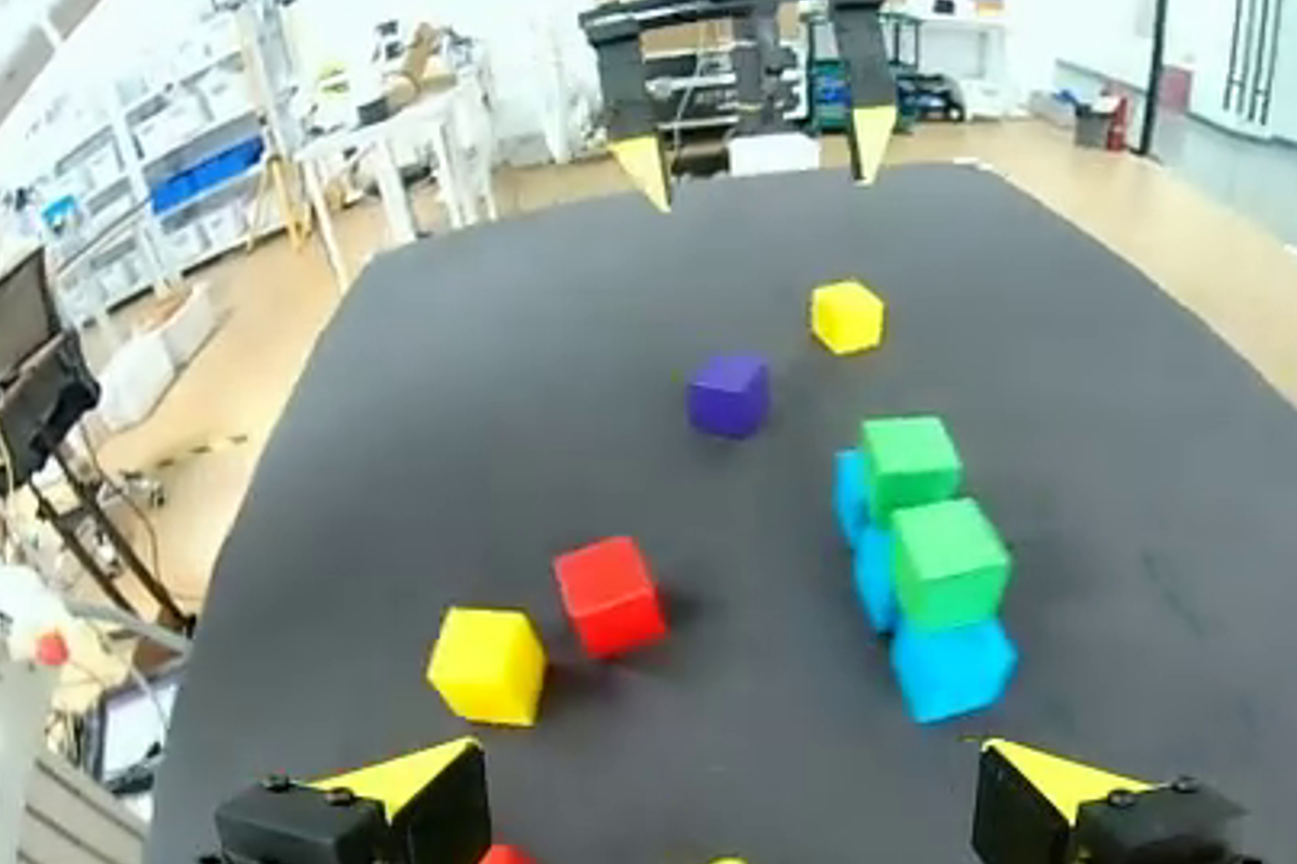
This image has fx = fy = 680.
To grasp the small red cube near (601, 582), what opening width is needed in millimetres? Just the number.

32

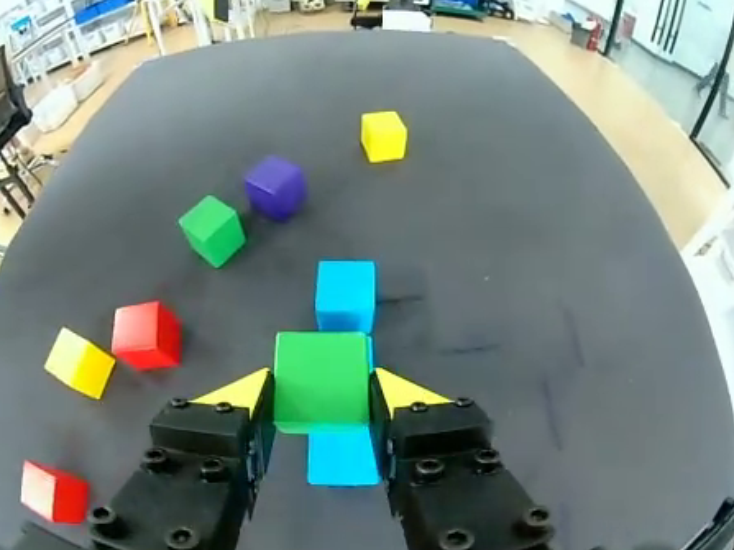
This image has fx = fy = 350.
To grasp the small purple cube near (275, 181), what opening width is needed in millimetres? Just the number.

44

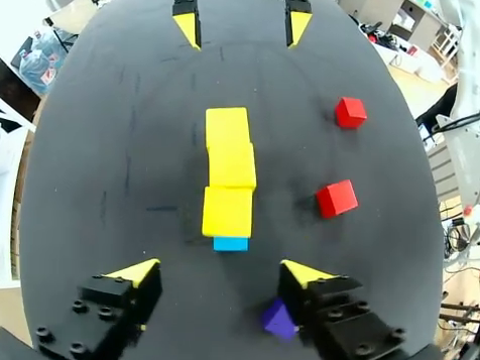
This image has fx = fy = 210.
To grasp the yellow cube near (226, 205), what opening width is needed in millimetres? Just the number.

30

